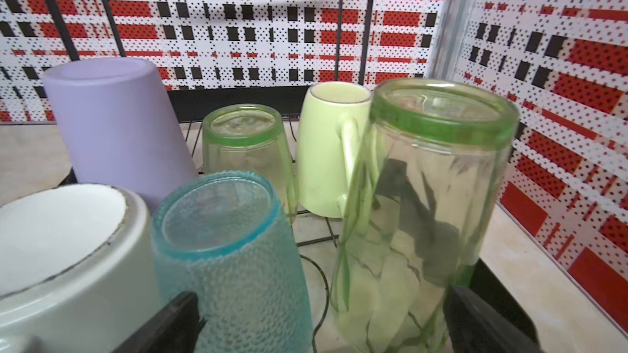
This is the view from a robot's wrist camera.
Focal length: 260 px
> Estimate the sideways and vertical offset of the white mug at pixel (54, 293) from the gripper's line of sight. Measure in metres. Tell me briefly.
Move the gripper 0.106 metres to the left and 0.000 metres up.
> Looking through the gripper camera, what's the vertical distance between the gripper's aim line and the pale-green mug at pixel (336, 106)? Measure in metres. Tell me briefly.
About 0.035 metres up.
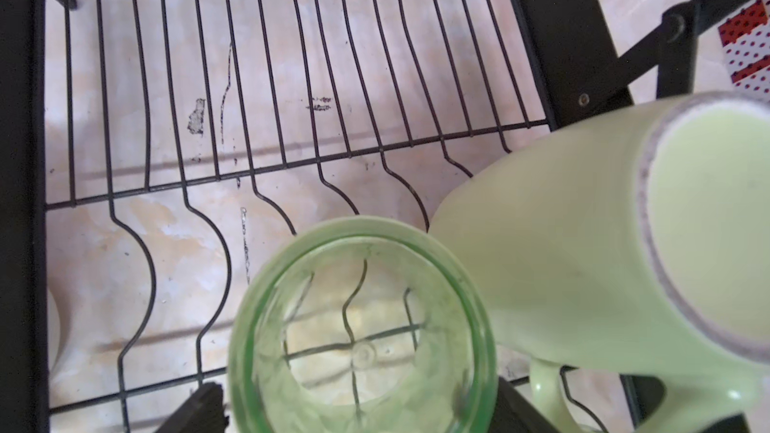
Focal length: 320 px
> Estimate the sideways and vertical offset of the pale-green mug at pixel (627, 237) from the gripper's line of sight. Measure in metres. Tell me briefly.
Move the gripper 0.061 metres to the right and 0.053 metres up.
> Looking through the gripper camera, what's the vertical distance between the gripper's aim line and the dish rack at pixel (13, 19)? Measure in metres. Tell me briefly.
About 0.101 metres up.
